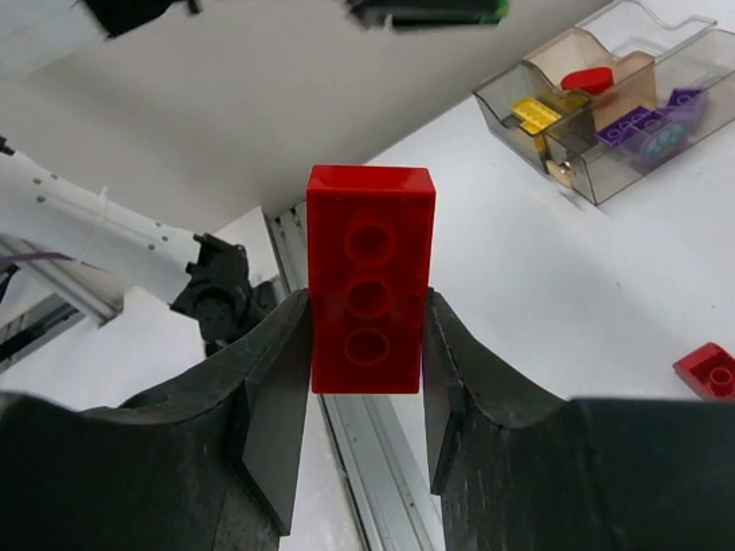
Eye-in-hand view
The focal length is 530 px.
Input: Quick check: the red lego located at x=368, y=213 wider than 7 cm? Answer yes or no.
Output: no
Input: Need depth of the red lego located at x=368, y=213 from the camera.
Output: ~5.1 in
